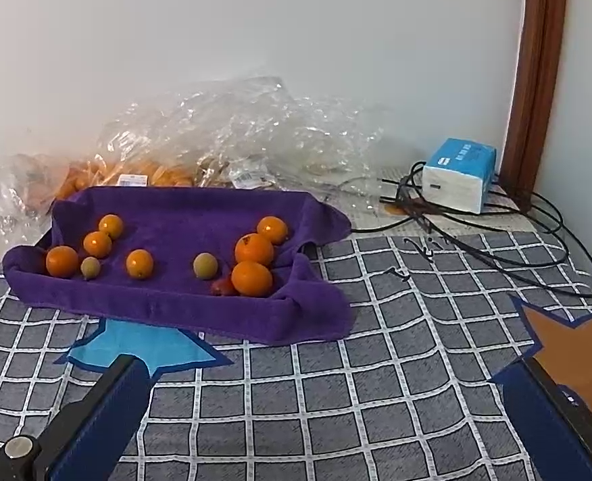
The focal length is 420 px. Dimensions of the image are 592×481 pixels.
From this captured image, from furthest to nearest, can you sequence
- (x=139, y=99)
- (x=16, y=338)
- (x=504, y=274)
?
1. (x=139, y=99)
2. (x=504, y=274)
3. (x=16, y=338)

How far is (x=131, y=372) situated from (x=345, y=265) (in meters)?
0.373

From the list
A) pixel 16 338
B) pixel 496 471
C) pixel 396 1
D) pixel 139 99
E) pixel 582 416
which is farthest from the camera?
pixel 139 99

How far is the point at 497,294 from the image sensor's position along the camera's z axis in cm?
40.4

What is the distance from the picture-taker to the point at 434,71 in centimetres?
60.9

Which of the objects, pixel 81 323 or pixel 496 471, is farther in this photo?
pixel 81 323

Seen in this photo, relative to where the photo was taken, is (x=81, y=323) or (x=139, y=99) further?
(x=139, y=99)

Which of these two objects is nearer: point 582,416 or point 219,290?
point 582,416

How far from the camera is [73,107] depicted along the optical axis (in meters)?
0.616

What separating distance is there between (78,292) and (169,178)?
0.816ft

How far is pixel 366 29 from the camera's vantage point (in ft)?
1.887

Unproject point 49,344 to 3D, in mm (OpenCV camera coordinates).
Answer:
(-251, 104, 360)

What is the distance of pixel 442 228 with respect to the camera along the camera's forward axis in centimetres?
52.1

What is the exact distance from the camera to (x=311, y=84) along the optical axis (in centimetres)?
62.2

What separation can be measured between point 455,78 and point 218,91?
1.258ft

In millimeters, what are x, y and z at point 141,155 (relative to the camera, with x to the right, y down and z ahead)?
(-239, -129, 603)

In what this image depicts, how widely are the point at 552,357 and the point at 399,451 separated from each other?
0.592 feet

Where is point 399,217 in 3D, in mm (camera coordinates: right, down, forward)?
(138, -30, 548)

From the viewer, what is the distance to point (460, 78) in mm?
615

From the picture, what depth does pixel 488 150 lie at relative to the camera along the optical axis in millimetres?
594

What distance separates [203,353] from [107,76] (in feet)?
1.615

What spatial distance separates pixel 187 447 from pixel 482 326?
0.286 metres

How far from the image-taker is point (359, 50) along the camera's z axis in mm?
593
